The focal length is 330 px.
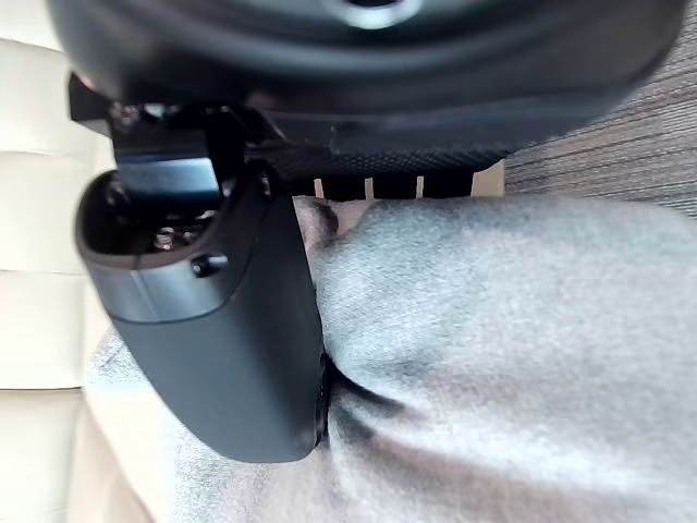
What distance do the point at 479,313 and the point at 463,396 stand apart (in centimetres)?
2.2

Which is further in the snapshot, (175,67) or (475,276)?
(475,276)

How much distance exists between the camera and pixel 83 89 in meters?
0.049

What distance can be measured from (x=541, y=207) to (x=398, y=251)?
1.67 inches

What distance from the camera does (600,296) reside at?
0.084 meters

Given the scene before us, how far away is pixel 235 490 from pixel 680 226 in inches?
6.15

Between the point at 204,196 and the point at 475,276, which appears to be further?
the point at 475,276

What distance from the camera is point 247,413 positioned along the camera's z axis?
6.9cm

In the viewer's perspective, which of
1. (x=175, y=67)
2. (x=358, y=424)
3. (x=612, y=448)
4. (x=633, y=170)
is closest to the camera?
(x=175, y=67)

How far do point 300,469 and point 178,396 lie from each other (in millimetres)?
55

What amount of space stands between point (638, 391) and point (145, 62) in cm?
11.1

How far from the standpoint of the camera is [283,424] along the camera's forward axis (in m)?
0.073

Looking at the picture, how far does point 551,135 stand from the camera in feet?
0.182

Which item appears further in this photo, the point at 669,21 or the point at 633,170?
the point at 633,170

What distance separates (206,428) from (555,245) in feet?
0.320

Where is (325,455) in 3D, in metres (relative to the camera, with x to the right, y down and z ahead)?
(-0.009, 0.055, 0.096)

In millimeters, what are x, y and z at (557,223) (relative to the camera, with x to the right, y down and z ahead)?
(54, -12, 89)

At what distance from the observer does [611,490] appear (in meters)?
0.069

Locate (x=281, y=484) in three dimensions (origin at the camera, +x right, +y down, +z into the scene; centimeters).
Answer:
(-2.4, 7.1, 10.8)

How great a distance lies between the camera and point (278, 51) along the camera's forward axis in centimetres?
4.0

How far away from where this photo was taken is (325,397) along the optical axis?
0.090 meters

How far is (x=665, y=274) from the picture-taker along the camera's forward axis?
0.079 metres

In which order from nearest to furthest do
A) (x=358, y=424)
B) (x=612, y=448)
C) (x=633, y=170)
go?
(x=612, y=448) < (x=358, y=424) < (x=633, y=170)
